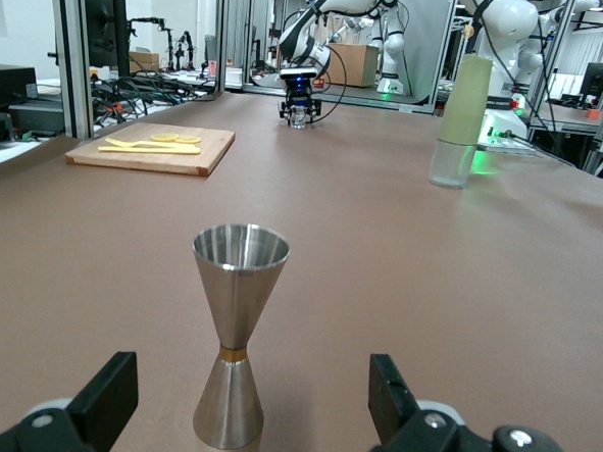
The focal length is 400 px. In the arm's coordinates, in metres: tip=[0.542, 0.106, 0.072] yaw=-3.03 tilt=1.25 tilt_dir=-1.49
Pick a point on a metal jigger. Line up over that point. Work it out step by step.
Metal jigger: at (241, 258)
Where the gripper would land: below the image
Offset right in the image ≈ -0.011 m
Offset up in the image ≈ 0.052 m
Image right, in the arm's axes = (cos(yaw), sin(yaw)) = (cos(-3.03), sin(-3.03)) = (-0.994, -0.111)
Image up, in the arm's axes = (-sin(yaw), cos(yaw)) = (0.111, -0.994)
Move = offset right × image right + offset up × image up = -0.011 × (-0.994, -0.111) + 0.052 × (0.111, -0.994) = (0.017, -0.050) m
New position = tip + move = (0.542, 0.106) + (0.017, -0.050) = (0.559, 0.056) m
Length of the move = √(0.017² + (-0.050)²) = 0.053 m
Lined up before the move (within 0.02 m)? 0.053 ≥ 0.02, so no
